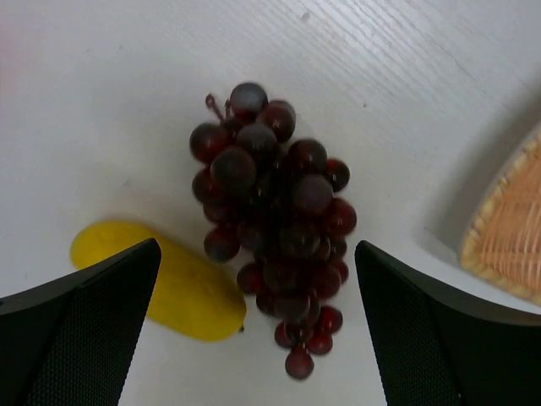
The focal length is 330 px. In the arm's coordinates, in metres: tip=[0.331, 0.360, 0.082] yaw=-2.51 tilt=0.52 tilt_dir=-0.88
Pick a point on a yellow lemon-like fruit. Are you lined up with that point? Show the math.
Yellow lemon-like fruit: at (196, 300)
Where the gripper would land: (261, 217)
Gap right in the image: about -0.042 m
Gap up in the image: about -0.059 m
Image right, in the arm's axes = (cos(yaw), sin(yaw)) = (cos(-2.51), sin(-2.51)) = (-0.807, -0.590)
Image up, in the arm's axes = (-sin(yaw), cos(yaw)) = (0.590, -0.807)
Move = gap right * image right + gap up * image up = -0.042 * (-0.807, -0.590) + (-0.059) * (0.590, -0.807) = (-0.001, 0.072) m
Goal = tip + move = (0.331, 0.360) + (-0.001, 0.072) = (0.330, 0.432) m
Length of the move = sqrt((-0.001)^2 + 0.072^2) = 0.072 m
Lined up (within 0.02 m)? 0.072 >= 0.02, so no
